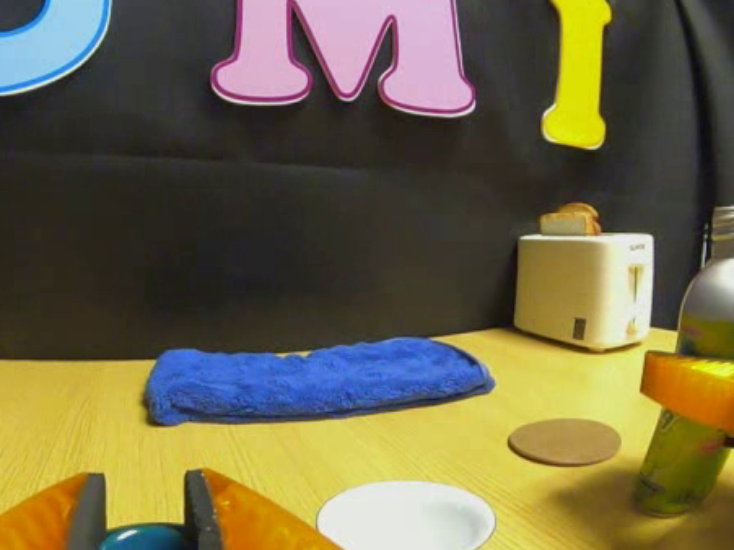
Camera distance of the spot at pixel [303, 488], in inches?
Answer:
around 12.8 inches
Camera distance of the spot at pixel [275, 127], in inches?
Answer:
around 22.8 inches
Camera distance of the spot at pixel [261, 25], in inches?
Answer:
around 21.0 inches
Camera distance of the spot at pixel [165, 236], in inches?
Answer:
around 21.9 inches
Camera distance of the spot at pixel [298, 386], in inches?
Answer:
around 19.1 inches
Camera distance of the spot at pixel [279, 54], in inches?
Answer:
around 21.8 inches
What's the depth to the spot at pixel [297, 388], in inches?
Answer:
around 18.9 inches
